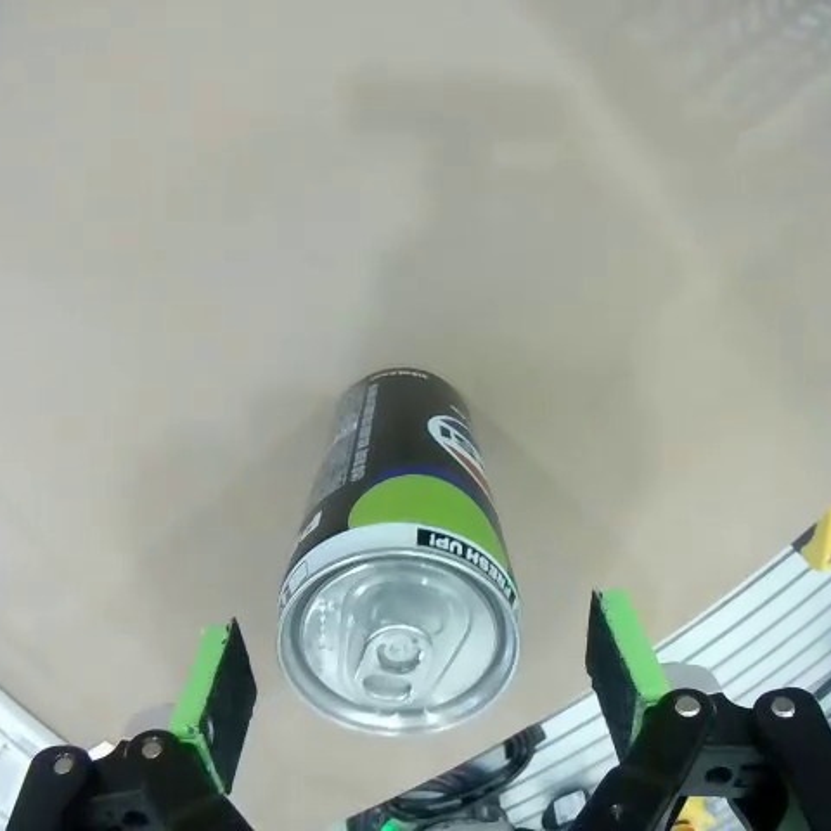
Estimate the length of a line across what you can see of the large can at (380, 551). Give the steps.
Physical span ≈ 4.7 cm
Edge pixels: (295, 551), (504, 551)
Apparent span = 504 - 295 = 209 px
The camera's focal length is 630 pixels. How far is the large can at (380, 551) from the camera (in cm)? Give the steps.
Distance = focal length · physical span / apparent span = 630 · 4.7 / 209 = 14.2 cm
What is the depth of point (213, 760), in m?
0.11
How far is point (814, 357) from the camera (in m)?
0.24
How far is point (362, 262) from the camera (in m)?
0.23
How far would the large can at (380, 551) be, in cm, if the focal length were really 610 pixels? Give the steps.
Distance = focal length · physical span / apparent span = 610 · 4.7 / 209 = 13.7 cm
